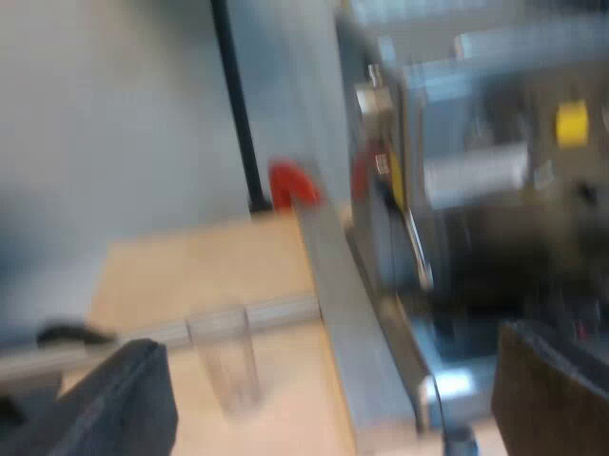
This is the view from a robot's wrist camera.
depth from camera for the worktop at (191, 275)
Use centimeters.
77.2 centimeters.
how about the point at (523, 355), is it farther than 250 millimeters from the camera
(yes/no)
No.
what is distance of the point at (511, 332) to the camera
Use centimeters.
10.8 centimeters.
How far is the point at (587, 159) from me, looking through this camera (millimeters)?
400 millimeters.
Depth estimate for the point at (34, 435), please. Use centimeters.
8.2 centimeters.
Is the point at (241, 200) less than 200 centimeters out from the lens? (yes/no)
Yes.
